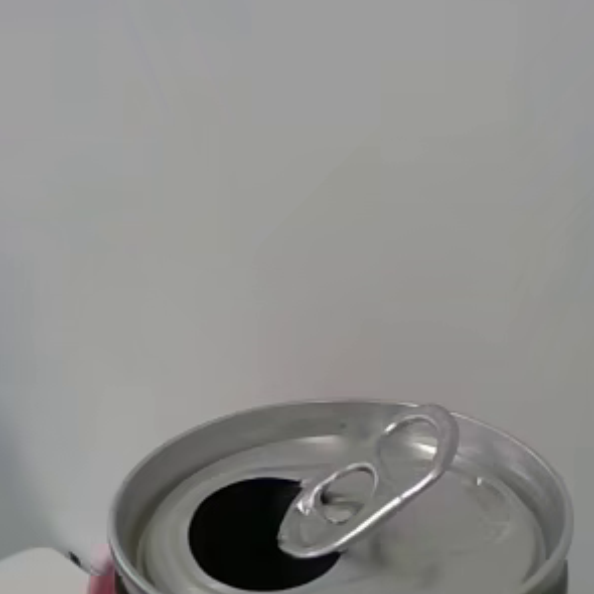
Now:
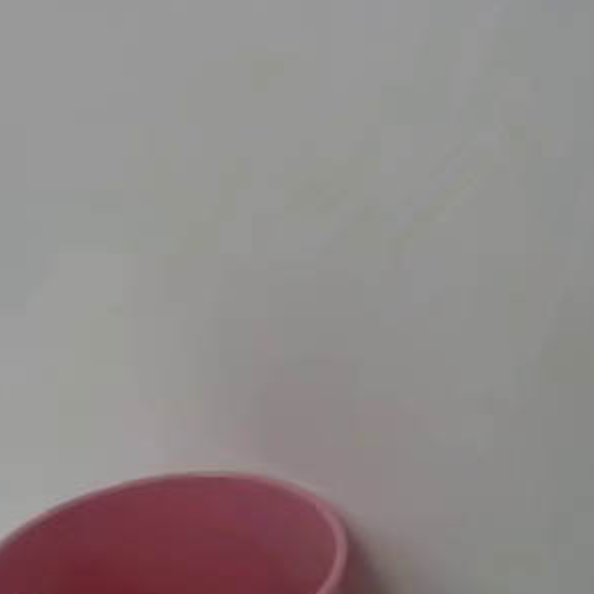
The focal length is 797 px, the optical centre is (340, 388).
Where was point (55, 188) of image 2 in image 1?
[145, 237]
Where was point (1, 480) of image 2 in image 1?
[102, 501]
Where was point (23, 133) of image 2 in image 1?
[115, 191]
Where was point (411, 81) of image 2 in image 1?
[450, 134]
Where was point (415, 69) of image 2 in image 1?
[453, 124]
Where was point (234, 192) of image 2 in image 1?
[303, 234]
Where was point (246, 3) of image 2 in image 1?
[306, 73]
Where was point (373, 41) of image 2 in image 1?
[416, 101]
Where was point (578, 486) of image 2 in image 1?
out of view
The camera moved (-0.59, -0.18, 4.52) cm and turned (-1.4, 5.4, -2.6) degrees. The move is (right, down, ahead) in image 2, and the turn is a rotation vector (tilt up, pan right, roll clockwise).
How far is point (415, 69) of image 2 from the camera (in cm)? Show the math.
Same point in image 1: (453, 124)
Lens distortion: small
Corrected for the turn = (453, 124) rotated by (1.4, -5.4, 2.6) degrees = (390, 109)
Disparity in y = 109 - 69 = 40 px
Pixels from centre = 109 - 388 = -279 px
Depth = (focal length * move down - pixels from centre * move ahead) / disparity = (797 * (-0.18) - (-279) * 4.52) / 40 = (-143.46 - (-1261.08)) / 40 = 1117.62 / 40 = 27.9 cm
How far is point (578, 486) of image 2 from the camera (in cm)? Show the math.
Same point in image 1: out of view, so can't triangulate
Depth by eye ≈ 28.6 cm
